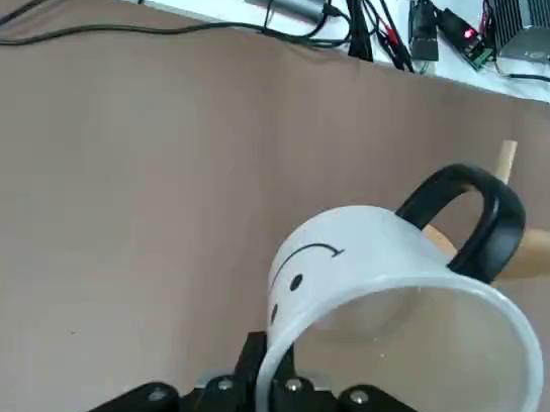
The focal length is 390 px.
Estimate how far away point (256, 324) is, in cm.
37.1
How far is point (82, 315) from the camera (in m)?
0.344
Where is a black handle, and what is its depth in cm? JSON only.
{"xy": [491, 243], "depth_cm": 12.6}
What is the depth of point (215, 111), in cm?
41.4
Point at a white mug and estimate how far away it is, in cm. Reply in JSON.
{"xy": [375, 309], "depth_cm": 20.2}
